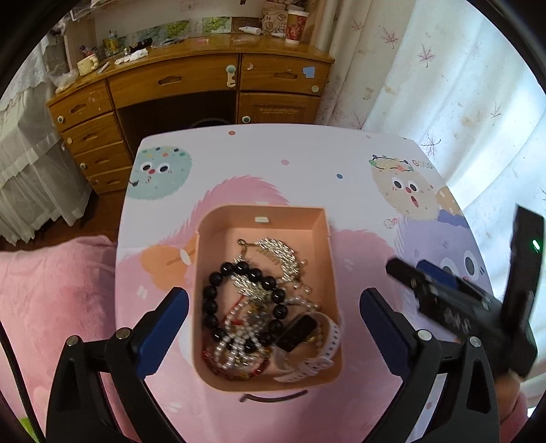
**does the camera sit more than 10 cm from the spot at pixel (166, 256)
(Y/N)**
Y

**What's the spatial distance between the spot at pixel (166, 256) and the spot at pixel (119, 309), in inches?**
The distance is about 3.5 in.

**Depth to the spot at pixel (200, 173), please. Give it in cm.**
Estimated at 28.7 cm.

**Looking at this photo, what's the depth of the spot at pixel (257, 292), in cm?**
I'd estimate 20.1 cm.

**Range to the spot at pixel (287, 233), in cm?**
Estimated at 25.2 cm.

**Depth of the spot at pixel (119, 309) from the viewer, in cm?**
18.2 cm or so.

